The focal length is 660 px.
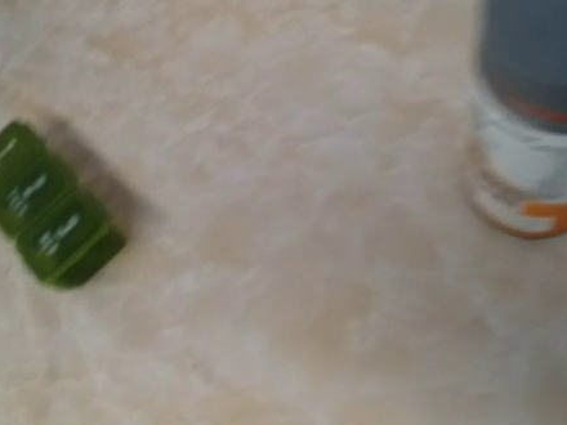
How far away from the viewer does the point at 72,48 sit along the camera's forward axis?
35.2 centimetres

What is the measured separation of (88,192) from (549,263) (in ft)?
0.652

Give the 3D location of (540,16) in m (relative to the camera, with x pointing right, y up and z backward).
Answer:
(0.073, 0.055, -0.175)

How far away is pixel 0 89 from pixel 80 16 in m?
0.063

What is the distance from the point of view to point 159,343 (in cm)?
27.1

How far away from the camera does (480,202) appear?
0.843 ft

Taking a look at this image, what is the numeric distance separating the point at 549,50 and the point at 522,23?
12 millimetres

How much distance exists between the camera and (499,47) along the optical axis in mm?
176

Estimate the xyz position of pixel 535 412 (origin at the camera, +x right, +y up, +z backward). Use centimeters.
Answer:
(9.4, -7.5, -23.2)

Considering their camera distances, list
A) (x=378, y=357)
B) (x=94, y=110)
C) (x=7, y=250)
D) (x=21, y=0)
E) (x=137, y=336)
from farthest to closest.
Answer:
(x=21, y=0), (x=94, y=110), (x=7, y=250), (x=137, y=336), (x=378, y=357)

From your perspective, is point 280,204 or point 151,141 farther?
point 151,141

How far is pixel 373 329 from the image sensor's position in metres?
0.257

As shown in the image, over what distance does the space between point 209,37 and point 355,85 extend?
0.275 ft

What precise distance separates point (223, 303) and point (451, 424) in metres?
0.104

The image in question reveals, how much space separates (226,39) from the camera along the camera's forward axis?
1.090 feet

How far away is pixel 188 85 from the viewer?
12.77 inches

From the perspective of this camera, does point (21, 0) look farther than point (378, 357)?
Yes

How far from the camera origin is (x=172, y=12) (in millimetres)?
348

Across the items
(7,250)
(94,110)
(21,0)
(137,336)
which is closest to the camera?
(137,336)

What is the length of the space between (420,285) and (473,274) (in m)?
0.022

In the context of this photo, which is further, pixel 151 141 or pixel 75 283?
pixel 151 141

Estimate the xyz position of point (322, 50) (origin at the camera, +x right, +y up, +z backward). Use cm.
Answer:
(1.9, 7.9, -31.7)

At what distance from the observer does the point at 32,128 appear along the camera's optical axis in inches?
12.02
